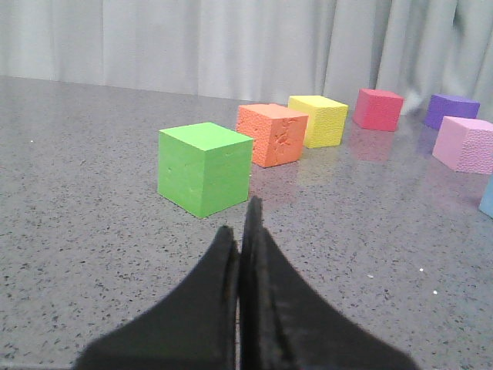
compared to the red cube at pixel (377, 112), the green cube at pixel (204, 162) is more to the left in this shot.
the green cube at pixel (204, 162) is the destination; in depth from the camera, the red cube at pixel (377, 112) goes closer
